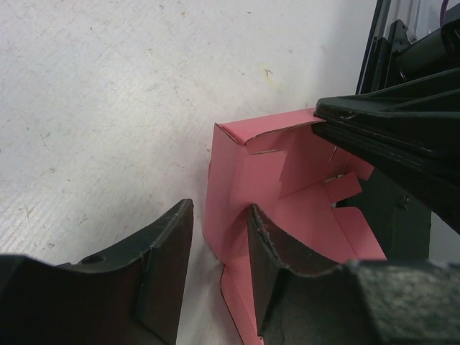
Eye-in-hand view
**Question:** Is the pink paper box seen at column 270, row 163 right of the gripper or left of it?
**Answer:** Relative to the end effector, the pink paper box seen at column 270, row 163 falls on the right.

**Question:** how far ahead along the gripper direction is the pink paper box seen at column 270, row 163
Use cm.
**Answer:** The approach-axis offset between the TCP and the pink paper box seen at column 270, row 163 is 1.6cm.

